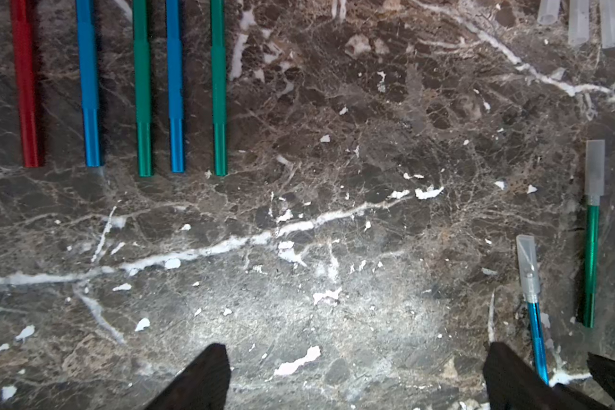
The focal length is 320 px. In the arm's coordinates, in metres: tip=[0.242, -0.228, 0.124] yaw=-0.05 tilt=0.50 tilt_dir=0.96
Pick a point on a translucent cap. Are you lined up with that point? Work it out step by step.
Translucent cap: pixel (527, 260)
Spot straight below the gripper: (304, 256)
Offset right in the picture ~ 0.162 m
Offset up in the picture ~ -0.012 m
Picture right, in the arm's axes = (cos(yaw), sin(yaw)) = (cos(-0.05), sin(-0.05)) = (0.999, -0.050)
Picture up, in the arm's axes = (-sin(yaw), cos(yaw)) = (0.050, 0.999)
Move = offset right * picture right + offset up * picture up = 0.162 * (0.999, -0.050) + (-0.012) * (0.050, 0.999) = (0.161, -0.020) m
New position = tip + move = (0.242, -0.228) + (0.161, -0.020) = (0.403, -0.248) m
Distance to move = sqrt(0.161**2 + (-0.020)**2) = 0.162 m
Lined up (within 0.02 m)? 0.162 >= 0.02, so no
